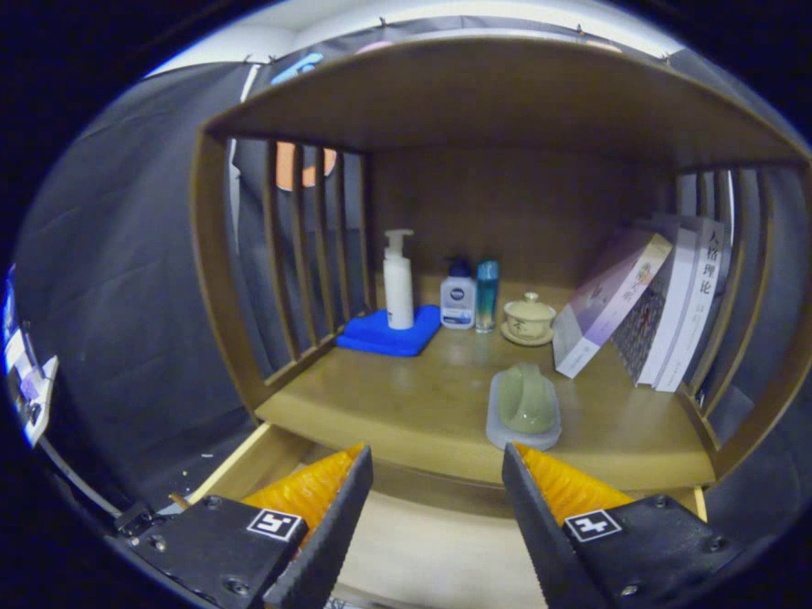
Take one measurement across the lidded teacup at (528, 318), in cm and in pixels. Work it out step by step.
Physical span ≈ 7.6 cm
Edges: (503, 315), (552, 322)
Apparent span = sqrt((552 - 503)^2 + (322 - 315)^2) = 49 px
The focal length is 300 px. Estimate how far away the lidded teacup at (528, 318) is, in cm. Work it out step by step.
Distance = focal length * physical span / apparent span = 300 * 7.6 / 49 = 46.5 cm
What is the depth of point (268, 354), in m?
1.097
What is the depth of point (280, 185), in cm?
75.9
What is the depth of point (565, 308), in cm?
46.9
